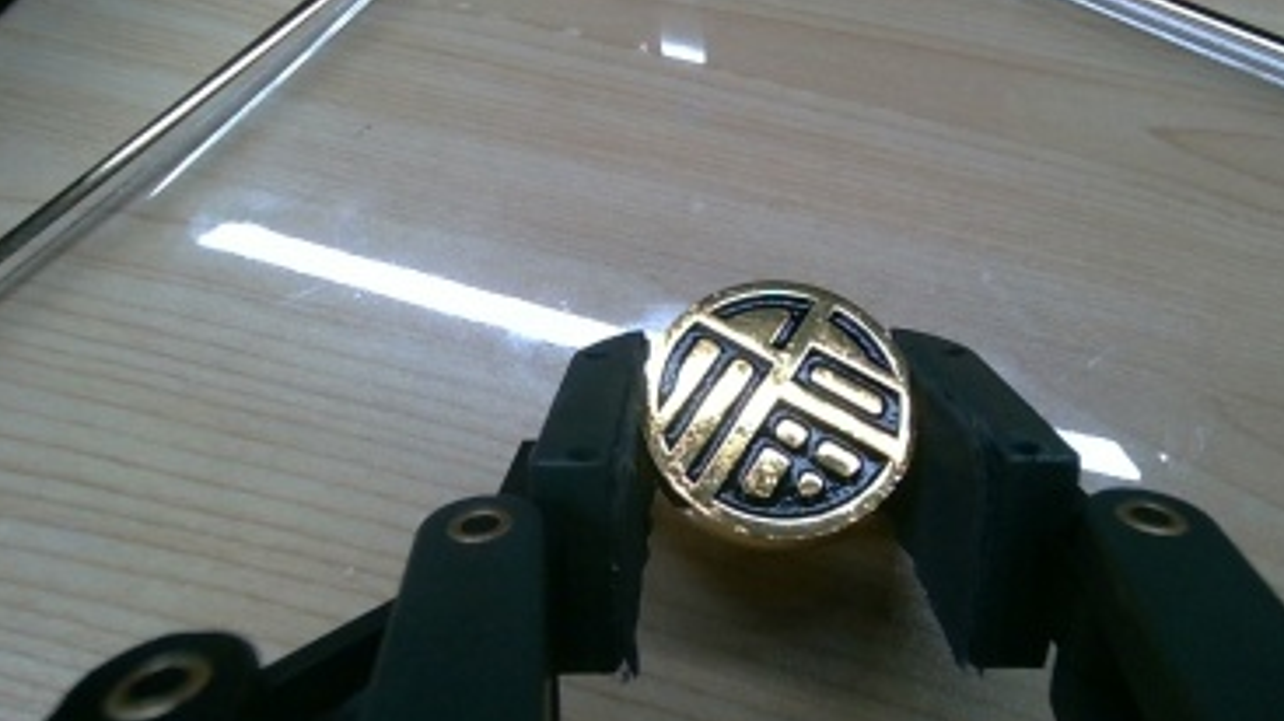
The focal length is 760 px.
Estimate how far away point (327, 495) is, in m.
0.114
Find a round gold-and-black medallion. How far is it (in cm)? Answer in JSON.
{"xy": [778, 411], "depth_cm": 8.6}
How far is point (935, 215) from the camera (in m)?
0.137
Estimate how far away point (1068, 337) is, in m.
0.127
